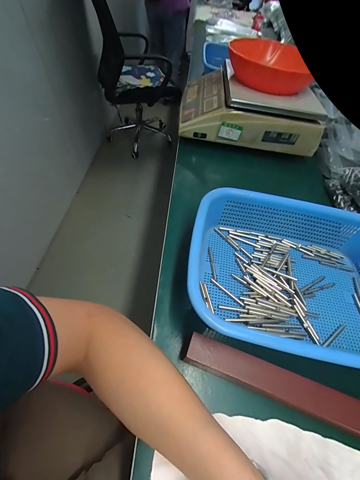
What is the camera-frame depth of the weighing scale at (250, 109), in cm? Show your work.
Opposite edges: (182, 95), (325, 119)
Physical size parallel to the image plane ≈ 38.0 cm
Size in pixels = √((325 - 182)² + (119 - 95)²) = 145 px
Focal length ≈ 200 px
Distance = focal length · physical size / size in pixels = 200 · 38.0 / 145 = 52.4 cm
